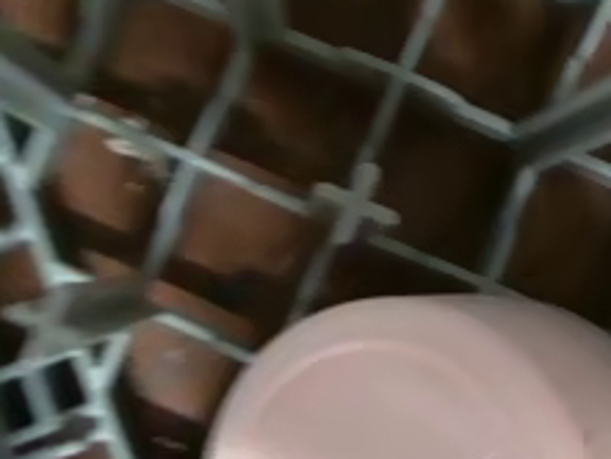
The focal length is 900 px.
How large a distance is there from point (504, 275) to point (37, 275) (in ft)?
0.386

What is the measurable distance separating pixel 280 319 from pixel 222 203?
3.3cm

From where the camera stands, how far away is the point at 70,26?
0.763 feet

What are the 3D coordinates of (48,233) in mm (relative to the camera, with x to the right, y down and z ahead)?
(-64, 1, 221)

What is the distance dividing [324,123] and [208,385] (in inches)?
2.89

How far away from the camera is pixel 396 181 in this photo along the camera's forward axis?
229 mm

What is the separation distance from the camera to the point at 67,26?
23.3 centimetres

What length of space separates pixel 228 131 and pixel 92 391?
73 millimetres

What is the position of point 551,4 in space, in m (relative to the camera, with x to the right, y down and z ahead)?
(0.060, -0.056, 0.225)

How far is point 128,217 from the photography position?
231 mm

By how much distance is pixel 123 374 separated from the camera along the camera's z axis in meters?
0.226

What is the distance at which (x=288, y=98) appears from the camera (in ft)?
0.757

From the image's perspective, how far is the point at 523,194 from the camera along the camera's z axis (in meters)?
0.222

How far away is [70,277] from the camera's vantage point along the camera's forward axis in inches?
8.56

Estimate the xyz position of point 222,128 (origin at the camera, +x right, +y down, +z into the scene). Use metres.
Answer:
(-0.021, -0.025, 0.223)

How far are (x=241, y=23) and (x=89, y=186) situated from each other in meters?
0.061

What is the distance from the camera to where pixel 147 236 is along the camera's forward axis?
9.09 inches
